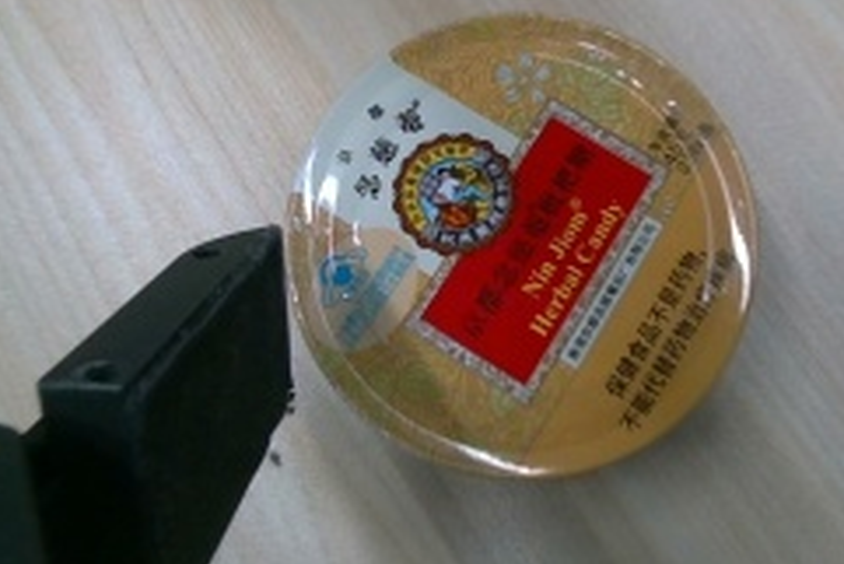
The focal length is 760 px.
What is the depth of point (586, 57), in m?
0.12
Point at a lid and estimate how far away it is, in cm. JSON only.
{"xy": [520, 236], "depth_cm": 11.2}
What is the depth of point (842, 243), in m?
0.14
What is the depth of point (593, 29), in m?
0.12
